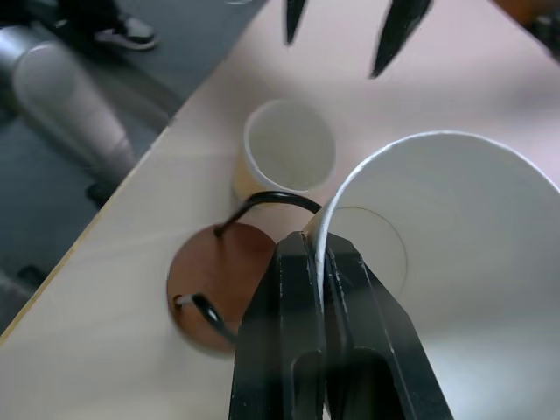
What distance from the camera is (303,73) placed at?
39.1cm

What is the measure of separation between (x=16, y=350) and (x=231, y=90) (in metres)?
0.28

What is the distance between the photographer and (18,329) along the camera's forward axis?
234 mm

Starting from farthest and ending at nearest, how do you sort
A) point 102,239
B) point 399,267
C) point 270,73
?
point 270,73
point 102,239
point 399,267

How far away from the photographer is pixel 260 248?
30.8cm

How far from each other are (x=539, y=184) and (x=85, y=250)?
0.908 feet

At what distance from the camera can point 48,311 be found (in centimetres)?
24.3

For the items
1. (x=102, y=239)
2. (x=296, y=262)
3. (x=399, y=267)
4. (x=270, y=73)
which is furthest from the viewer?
(x=270, y=73)

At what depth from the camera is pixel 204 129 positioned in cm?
32.6

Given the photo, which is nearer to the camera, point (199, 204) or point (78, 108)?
point (199, 204)

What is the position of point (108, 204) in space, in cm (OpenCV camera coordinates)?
(-13.4, -0.5, 27.6)

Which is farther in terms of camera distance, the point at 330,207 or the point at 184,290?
the point at 184,290

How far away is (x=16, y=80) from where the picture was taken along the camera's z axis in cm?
36.3

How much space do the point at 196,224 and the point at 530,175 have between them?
0.826 feet

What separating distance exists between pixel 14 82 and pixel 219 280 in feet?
1.02

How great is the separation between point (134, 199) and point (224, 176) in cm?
8.2

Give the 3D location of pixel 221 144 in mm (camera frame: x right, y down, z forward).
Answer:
(-51, -62, 328)

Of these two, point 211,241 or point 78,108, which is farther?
point 78,108

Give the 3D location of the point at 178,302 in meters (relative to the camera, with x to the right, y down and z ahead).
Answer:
(-0.076, 0.072, 0.270)

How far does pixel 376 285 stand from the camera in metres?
0.07

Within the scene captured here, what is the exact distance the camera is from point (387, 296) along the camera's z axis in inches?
2.58

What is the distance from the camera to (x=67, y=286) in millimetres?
251

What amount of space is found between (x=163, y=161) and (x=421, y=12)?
225mm
